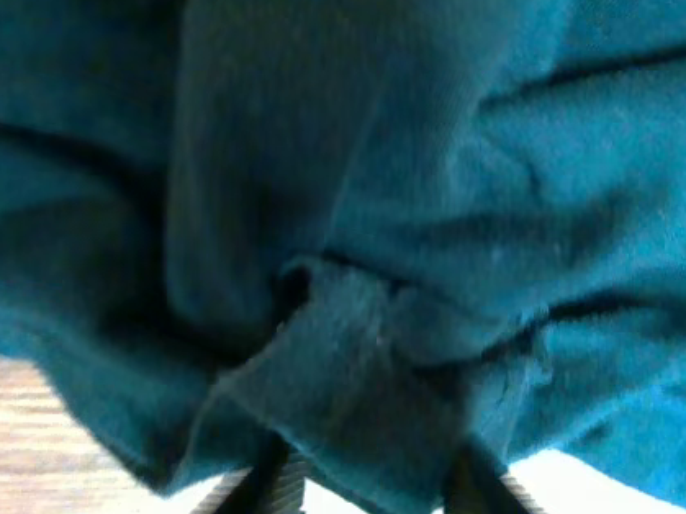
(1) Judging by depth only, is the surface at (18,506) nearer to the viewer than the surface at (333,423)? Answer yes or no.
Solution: no
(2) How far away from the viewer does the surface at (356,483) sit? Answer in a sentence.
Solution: The surface at (356,483) sits about 8.8 centimetres away.
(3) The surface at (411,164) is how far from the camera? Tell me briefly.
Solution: Close to 9.3 centimetres.
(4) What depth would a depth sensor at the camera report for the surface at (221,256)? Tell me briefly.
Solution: Somewhere near 9.7 centimetres.
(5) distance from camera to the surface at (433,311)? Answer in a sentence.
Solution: That's 10.1 centimetres.
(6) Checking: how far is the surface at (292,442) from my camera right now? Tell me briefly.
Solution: 8.8 centimetres from the camera.
